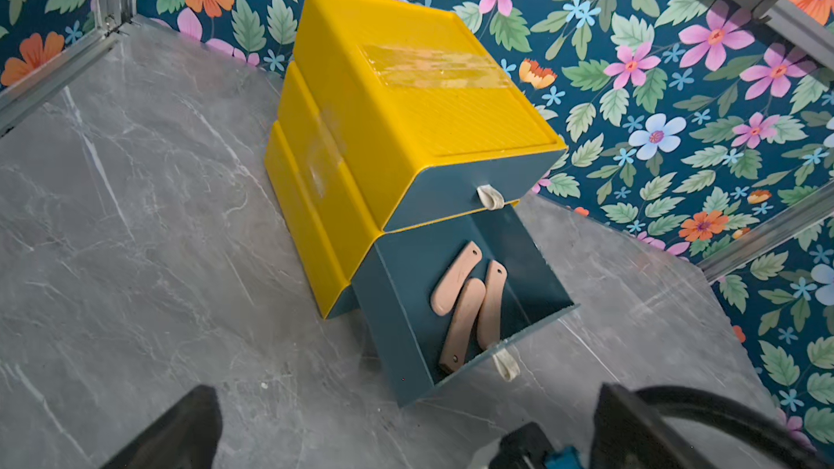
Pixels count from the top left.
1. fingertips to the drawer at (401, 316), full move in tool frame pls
Left: 1.1 centimetres, down: 12.2 centimetres and forward: 15.3 centimetres
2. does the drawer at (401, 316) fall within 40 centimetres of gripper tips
Yes
